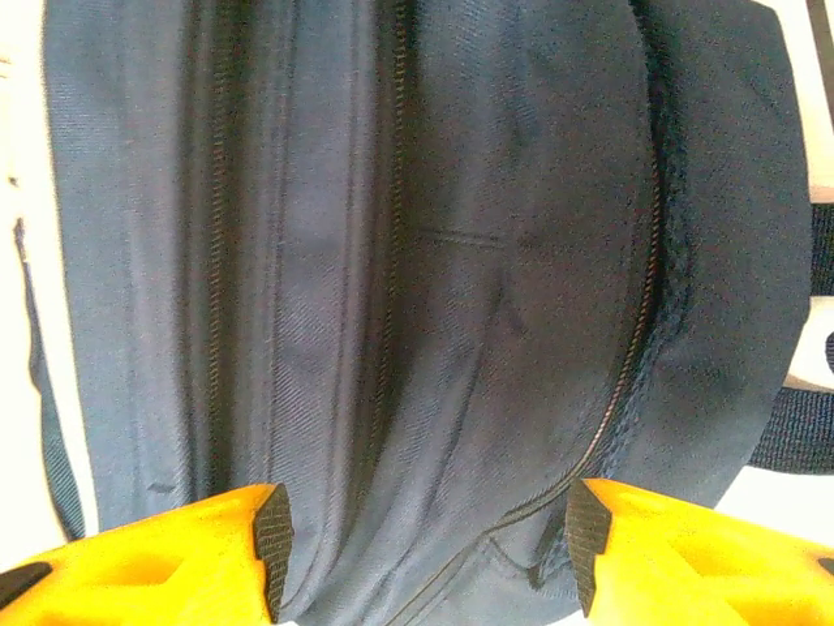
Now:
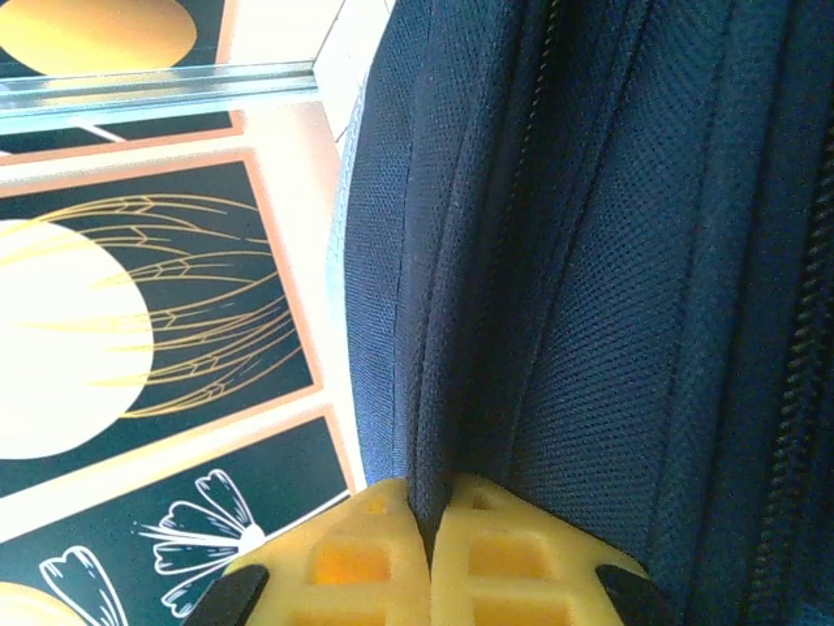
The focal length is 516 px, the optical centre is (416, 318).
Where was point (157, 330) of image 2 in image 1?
out of view
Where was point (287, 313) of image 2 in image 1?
out of view
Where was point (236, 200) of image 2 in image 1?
out of view
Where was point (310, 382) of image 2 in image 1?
out of view
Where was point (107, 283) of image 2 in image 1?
out of view
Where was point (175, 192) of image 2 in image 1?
out of view
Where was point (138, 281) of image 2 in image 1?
out of view
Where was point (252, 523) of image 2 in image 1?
out of view
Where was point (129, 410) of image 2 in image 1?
out of view
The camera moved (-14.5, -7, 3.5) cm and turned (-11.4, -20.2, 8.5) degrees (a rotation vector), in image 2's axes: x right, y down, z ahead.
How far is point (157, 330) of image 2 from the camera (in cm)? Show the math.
Same point in image 1: out of view, so can't triangulate
Depth: about 60.5 cm
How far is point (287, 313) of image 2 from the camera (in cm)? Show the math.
Same point in image 1: out of view, so can't triangulate
Depth: about 67.0 cm
